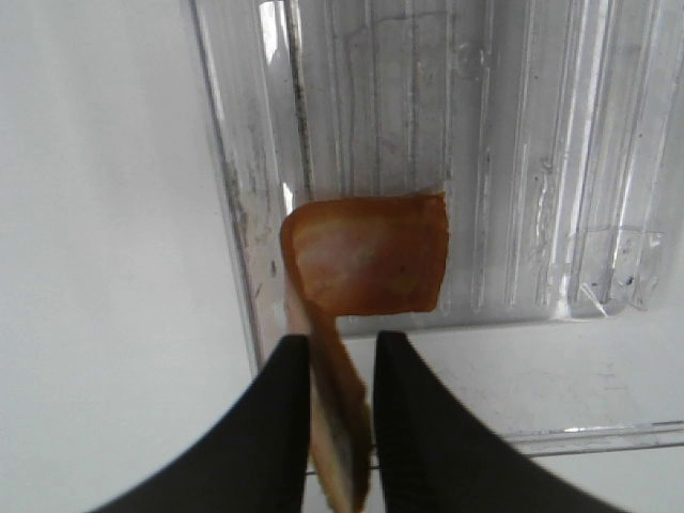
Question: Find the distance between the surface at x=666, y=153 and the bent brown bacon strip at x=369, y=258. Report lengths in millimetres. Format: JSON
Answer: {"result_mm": 96}

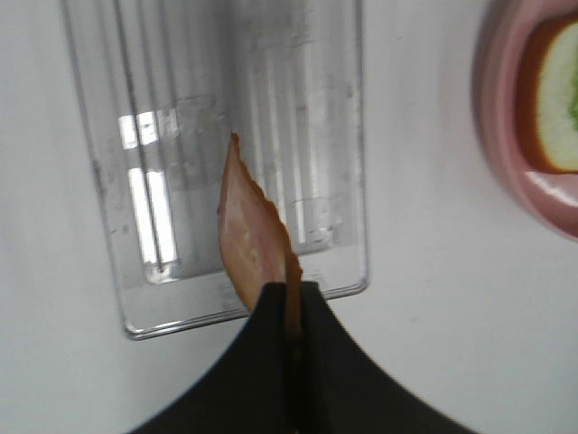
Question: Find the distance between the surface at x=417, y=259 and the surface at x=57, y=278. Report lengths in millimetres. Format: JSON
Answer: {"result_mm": 228}

